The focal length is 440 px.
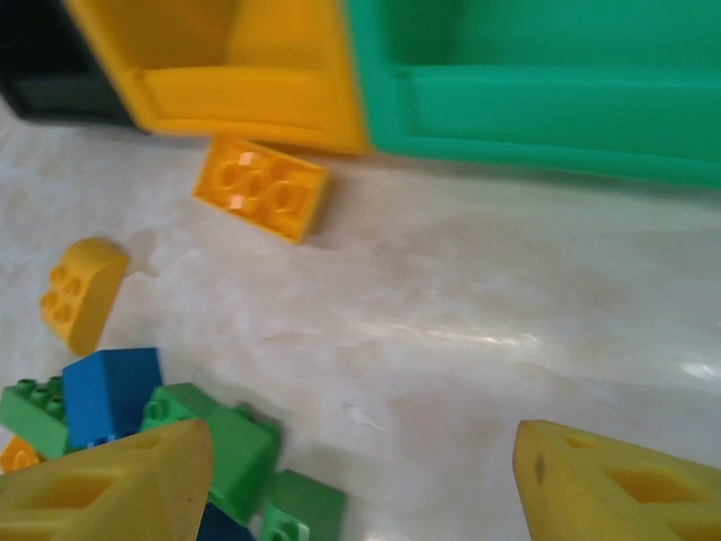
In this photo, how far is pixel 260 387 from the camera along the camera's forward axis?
199mm

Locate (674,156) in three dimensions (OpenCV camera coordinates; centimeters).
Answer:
(7.8, -3.0, 10.9)

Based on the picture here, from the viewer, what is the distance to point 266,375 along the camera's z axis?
0.20 metres

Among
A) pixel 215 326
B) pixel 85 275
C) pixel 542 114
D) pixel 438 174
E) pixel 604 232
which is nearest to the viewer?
pixel 542 114

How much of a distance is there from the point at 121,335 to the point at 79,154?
0.416ft

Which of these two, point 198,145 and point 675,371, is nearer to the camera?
point 675,371

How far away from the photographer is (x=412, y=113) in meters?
0.13

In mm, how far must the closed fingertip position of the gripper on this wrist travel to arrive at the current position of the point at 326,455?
97

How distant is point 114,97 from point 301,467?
0.638 ft

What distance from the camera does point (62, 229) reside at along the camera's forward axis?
0.28 m

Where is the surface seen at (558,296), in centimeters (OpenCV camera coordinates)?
(6.6, 0.7, 14.8)

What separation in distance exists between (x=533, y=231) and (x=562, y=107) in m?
0.05

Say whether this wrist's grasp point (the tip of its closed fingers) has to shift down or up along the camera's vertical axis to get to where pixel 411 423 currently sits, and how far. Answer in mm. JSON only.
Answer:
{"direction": "down", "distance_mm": 20}

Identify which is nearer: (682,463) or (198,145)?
(682,463)

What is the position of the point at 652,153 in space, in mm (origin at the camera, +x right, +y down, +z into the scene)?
(74, -31, 111)

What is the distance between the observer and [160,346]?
0.758 feet

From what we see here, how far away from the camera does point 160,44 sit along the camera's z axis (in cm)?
19.4

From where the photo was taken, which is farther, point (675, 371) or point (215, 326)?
point (215, 326)

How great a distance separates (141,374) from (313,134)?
0.15 meters

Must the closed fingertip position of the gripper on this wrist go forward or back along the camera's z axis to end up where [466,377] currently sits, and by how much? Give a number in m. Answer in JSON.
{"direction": "forward", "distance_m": 0.066}

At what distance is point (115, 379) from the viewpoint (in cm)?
20.5

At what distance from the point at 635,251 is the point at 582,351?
36 millimetres

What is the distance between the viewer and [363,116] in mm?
143

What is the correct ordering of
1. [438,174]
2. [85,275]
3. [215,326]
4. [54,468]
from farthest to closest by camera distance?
[85,275] → [215,326] → [438,174] → [54,468]

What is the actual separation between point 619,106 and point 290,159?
11.4 centimetres

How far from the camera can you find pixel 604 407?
5.46 inches

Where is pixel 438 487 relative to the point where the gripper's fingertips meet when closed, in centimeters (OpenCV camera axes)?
(2.8, 4.1, 6.6)
